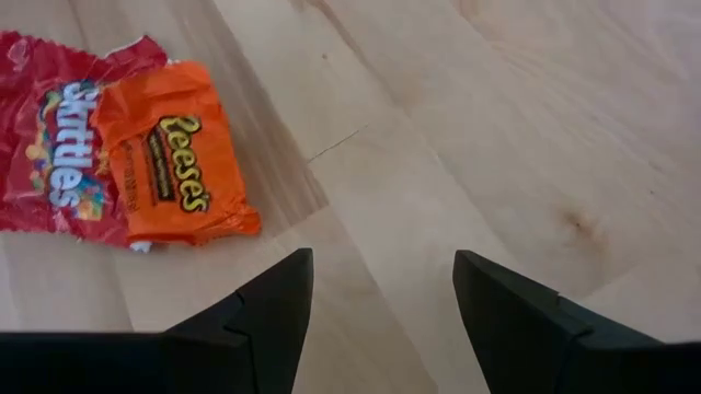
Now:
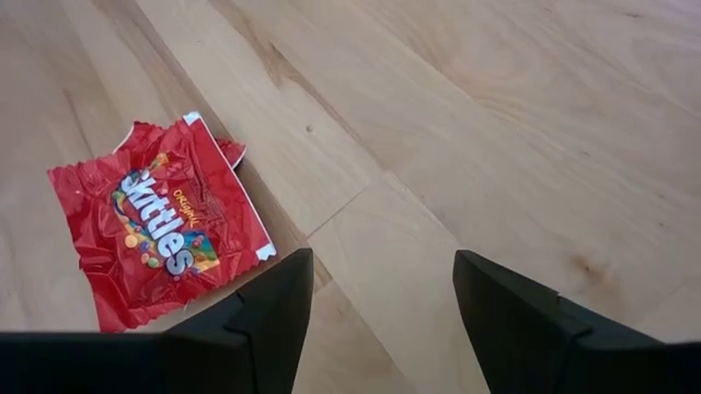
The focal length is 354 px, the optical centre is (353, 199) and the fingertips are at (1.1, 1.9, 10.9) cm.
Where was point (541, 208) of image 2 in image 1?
[544, 163]
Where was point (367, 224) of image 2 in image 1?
[371, 156]
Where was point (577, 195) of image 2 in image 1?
[580, 155]
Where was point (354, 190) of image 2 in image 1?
[362, 122]
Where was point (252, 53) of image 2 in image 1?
out of view
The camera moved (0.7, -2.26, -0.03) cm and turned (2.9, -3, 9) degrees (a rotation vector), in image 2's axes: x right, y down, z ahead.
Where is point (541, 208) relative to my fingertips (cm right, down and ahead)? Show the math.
Same point in image 1: (544, 163)
Lens distortion: small
Corrected for the turn = (544, 163) rotated by (-2.9, 3, -9) degrees = (560, 149)
Disparity in y = 149 - 208 = -59 px
Pixels from centre = 149 - 199 = -50 px
Depth = (focal length * move down - pixels from centre * move ahead) / disparity = (354 * (-2.26) - (-50) * (-0.03)) / (-59) = (-800.04 - 1.5) / (-59) = -801.54 / (-59) = 13.6 cm
Right of the camera = (x - centre x) * depth / focal length = (541 - 353) * 13.6 / 354 = 7.2 cm
Down from the camera = (y - centre y) * depth / focal length = (208 - 199) * 13.6 / 354 = 0.3 cm
Offset = (right, down, depth) - fingertips = (7.2, 0.3, 13.6) - (1.1, 1.9, 10.9) = (6.1, -1.6, 2.7) cm
Between the fingers? no
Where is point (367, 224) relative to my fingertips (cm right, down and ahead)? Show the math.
Same point in image 1: (371, 156)
Lens distortion: small
Corrected for the turn = (371, 156) rotated by (-2.9, 3, -9) degrees = (384, 170)
Disparity in y = 170 - 224 = -54 px
Pixels from centre = 170 - 199 = -29 px
Depth = (focal length * move down - pixels from centre * move ahead) / disparity = (354 * (-2.26) - (-29) * (-0.03)) / (-54) = (-800.04 - 0.87) / (-54) = -800.91 / (-54) = 14.8 cm
Right of the camera = (x - centre x) * depth / focal length = (367 - 353) * 14.8 / 354 = 0.6 cm
Down from the camera = (y - centre y) * depth / focal length = (224 - 199) * 14.8 / 354 = 1.0 cm
Offset = (right, down, depth) - fingertips = (0.6, 1.0, 14.8) - (1.1, 1.9, 10.9) = (-0.5, -0.9, 3.9) cm
Between the fingers? no
